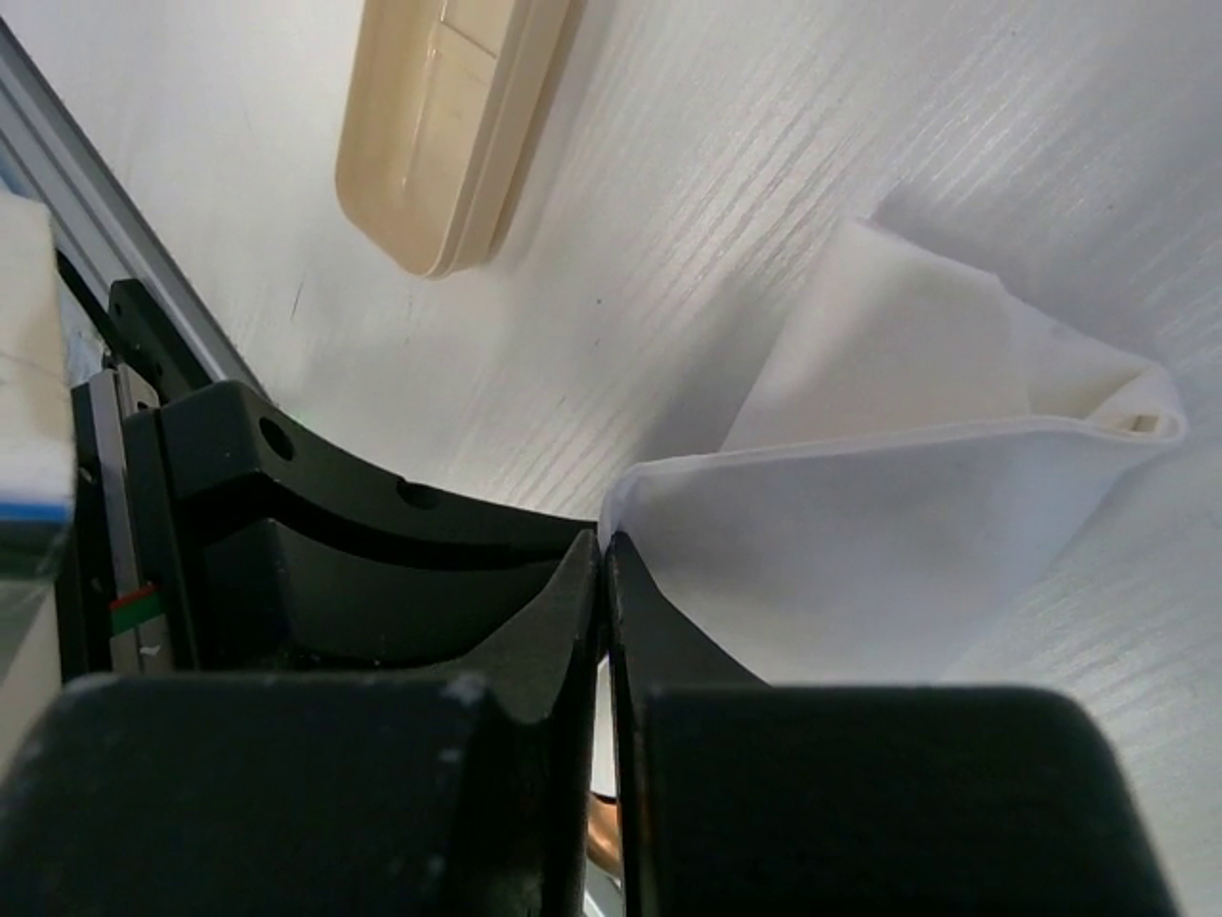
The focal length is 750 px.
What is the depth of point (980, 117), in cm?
13.1
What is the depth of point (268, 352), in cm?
30.1
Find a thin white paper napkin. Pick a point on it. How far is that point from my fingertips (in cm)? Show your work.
Where the fingertips would meet: at (599, 548), depth ≈ 14.9 cm
Thin white paper napkin: at (812, 543), depth ≈ 13.4 cm
Ahead = object depth - fingertip depth = 13.4 - 14.9 = -1.5 cm
Right of the fingertips ≈ 3.8 cm
Down from the fingertips ≈ -0.3 cm
Straight-line distance = √(ahead² + right² + down²) = √((-1.5)² + 3.8² + (-0.3)²) = 4.1 cm
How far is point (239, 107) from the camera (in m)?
0.266
